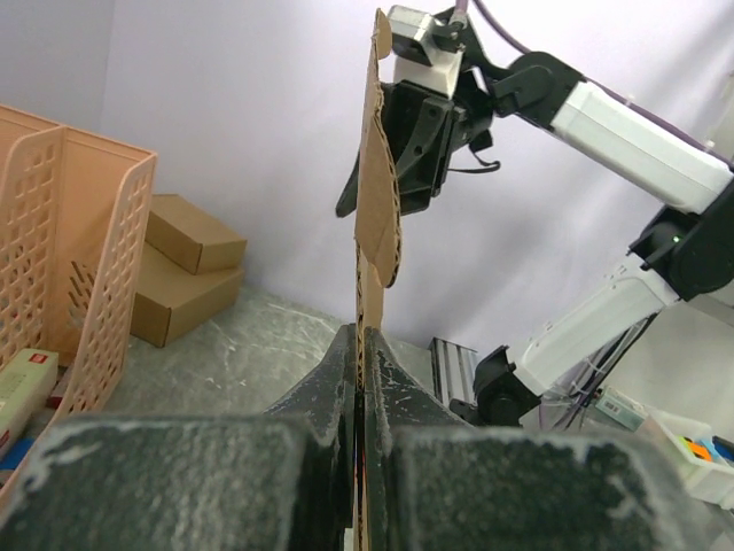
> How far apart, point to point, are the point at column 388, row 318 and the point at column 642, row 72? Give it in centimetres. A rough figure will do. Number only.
61
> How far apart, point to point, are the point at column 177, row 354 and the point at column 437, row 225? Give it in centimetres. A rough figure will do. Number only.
48
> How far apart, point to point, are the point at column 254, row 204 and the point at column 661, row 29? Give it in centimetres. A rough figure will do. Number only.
73
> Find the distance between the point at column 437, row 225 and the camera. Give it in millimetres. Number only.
811
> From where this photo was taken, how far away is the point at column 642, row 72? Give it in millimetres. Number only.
732
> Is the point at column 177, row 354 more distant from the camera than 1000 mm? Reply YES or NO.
NO.
